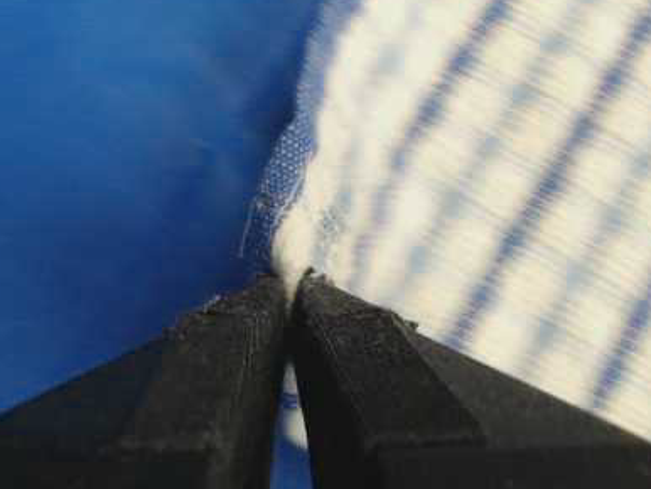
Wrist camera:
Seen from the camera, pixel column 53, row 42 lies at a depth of 199 mm.
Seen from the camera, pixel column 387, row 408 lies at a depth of 91 mm.
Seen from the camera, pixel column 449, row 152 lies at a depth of 202 mm.
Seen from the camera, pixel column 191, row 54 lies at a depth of 202 mm.
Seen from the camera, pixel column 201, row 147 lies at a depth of 197 mm.
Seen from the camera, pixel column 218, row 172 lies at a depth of 196 mm.
